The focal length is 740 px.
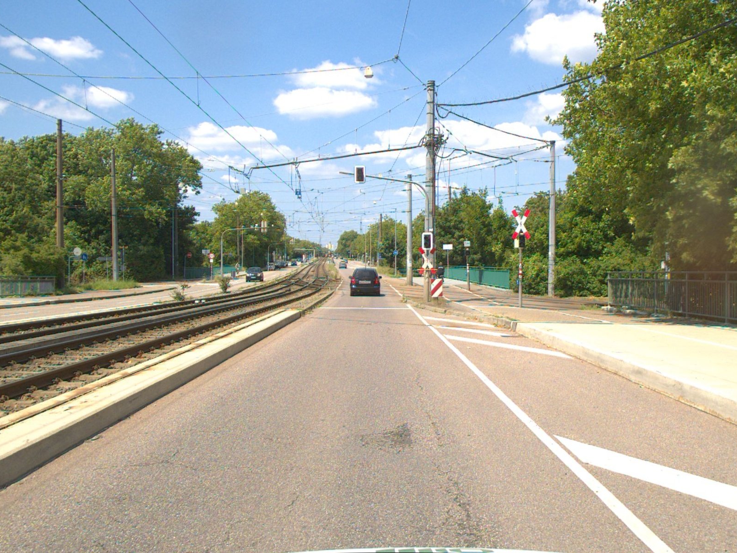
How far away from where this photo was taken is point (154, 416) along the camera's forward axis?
7.93 m

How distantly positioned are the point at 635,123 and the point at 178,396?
13167mm

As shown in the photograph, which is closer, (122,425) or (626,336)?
(122,425)

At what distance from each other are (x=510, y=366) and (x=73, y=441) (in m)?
7.74

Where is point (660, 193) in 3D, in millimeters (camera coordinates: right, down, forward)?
(7308, -1976, 18344)

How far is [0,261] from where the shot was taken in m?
46.8

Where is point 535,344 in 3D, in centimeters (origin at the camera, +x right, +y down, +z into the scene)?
(364, 143, 1614)

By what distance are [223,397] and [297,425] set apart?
1968mm

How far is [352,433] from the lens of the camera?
7.14 m

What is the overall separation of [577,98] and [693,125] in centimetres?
419

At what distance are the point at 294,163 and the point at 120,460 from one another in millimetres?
36821

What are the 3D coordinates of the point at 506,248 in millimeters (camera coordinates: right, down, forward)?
(10110, -1980, 54117)

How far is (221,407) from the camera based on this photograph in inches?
337

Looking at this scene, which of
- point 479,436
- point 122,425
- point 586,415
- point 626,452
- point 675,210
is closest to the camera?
point 626,452

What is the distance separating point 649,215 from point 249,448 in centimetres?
1476

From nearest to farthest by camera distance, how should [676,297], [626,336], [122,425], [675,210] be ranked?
[122,425]
[626,336]
[675,210]
[676,297]

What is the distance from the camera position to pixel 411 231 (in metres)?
60.2

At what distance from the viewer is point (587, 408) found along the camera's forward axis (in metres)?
8.50

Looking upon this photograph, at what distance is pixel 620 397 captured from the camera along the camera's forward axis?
9.27 metres

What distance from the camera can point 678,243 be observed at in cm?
1988

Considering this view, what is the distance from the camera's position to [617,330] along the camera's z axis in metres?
16.3

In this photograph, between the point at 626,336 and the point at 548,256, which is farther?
the point at 548,256
